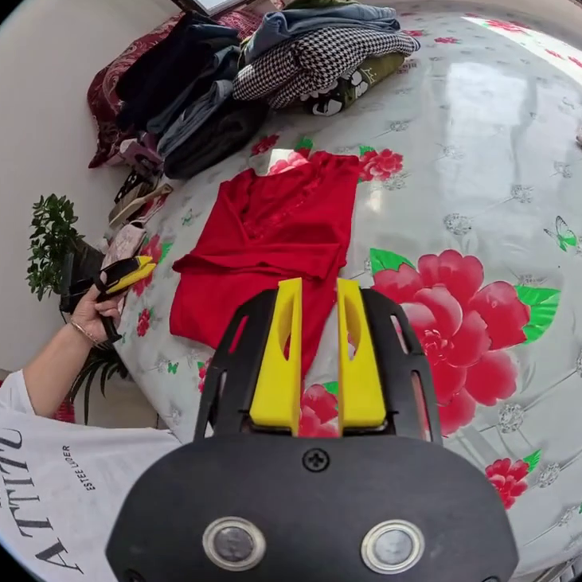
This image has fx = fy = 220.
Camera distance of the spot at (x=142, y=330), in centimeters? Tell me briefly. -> Measured from the camera, the spot at (x=142, y=330) is 58.0cm away.
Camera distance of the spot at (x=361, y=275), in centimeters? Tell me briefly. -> Measured from the camera, the spot at (x=361, y=275) is 29.9cm away.
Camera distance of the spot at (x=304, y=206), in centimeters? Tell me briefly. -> Measured from the camera, the spot at (x=304, y=206) is 38.4cm away.
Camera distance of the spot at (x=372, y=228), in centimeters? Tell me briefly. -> Measured from the camera, the spot at (x=372, y=228) is 31.2cm away.
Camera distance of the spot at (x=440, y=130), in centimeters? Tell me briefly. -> Measured from the camera, the spot at (x=440, y=130) is 28.7cm away.
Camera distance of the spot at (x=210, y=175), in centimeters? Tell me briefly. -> Measured from the camera, the spot at (x=210, y=175) is 63.4cm away.
